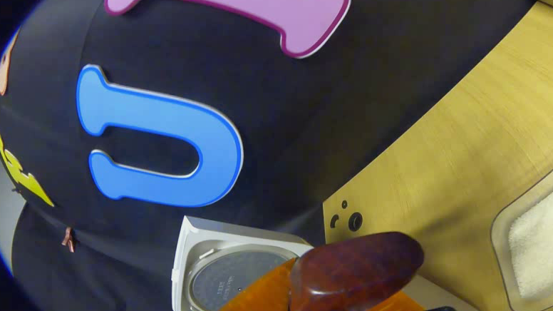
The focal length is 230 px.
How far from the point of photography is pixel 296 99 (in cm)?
30.6

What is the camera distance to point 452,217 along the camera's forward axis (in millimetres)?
298

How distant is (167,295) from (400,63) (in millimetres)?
988

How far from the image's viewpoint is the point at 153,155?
333 millimetres

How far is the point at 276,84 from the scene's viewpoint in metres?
0.282

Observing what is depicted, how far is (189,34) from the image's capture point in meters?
0.208

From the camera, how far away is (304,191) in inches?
20.80

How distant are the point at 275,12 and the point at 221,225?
0.908 ft

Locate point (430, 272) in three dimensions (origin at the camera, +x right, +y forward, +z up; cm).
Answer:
(26.0, 28.4, -23.4)

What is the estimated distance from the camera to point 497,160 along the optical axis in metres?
0.245

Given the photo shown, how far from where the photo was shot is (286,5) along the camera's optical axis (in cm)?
19.5

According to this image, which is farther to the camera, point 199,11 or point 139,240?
point 139,240

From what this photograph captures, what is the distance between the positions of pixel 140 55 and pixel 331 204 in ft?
2.127

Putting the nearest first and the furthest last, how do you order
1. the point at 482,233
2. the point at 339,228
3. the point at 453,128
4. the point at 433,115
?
the point at 482,233 → the point at 453,128 → the point at 433,115 → the point at 339,228

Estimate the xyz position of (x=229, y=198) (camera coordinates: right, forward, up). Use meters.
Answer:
(-0.098, 0.457, -0.099)

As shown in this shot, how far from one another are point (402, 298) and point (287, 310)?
0.052 metres

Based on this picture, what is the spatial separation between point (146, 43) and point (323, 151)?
0.352 metres

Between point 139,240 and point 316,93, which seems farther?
point 139,240

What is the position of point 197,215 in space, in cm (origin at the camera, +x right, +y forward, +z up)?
(-17.6, 46.3, -14.3)

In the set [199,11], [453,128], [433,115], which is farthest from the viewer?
[433,115]

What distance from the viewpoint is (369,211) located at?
511 mm

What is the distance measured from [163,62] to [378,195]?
0.526 metres

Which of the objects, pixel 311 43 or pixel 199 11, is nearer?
pixel 199 11
